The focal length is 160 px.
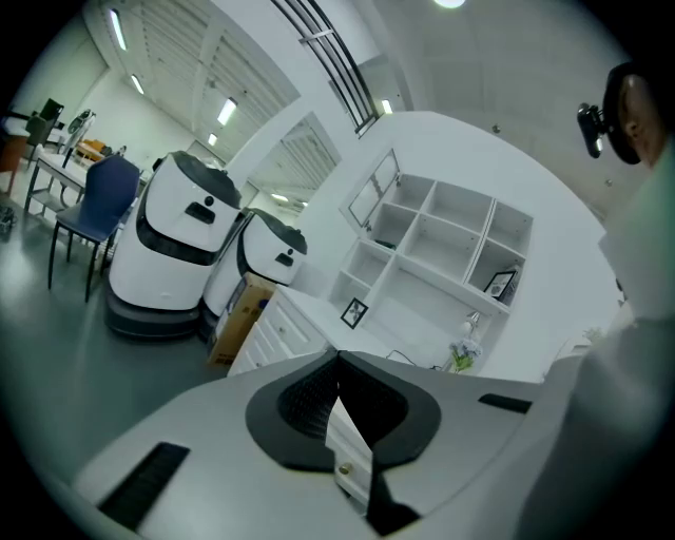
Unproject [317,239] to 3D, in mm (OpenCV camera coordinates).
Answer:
(-194, -323, 1593)

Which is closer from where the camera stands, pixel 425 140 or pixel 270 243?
pixel 270 243

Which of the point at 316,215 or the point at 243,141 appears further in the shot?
the point at 243,141

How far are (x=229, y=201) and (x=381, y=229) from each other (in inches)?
40.90

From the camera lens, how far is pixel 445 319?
2.798 feet

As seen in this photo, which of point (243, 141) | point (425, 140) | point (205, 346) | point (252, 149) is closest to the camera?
point (205, 346)

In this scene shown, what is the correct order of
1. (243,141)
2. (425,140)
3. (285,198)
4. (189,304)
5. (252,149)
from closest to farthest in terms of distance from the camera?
(189,304)
(252,149)
(425,140)
(243,141)
(285,198)

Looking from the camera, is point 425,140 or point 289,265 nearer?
point 289,265

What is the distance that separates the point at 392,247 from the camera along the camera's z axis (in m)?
1.033

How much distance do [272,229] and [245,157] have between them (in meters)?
0.911

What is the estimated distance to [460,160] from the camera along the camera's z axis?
109.6cm

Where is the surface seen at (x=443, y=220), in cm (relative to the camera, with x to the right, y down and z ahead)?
(63.0, -30.1, 81.8)

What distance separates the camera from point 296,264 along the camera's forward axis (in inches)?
50.42

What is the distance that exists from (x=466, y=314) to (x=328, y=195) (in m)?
1.761

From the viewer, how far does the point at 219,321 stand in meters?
0.849

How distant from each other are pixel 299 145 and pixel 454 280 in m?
2.926

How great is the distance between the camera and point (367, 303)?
0.910 meters

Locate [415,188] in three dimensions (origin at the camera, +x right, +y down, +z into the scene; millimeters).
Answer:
(613, -657, 1096)

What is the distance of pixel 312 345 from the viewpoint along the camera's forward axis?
572mm

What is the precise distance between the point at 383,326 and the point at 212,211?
124.0 cm

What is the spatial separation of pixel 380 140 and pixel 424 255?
1757 mm

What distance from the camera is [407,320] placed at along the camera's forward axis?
966 millimetres

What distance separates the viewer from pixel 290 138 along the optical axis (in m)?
2.127
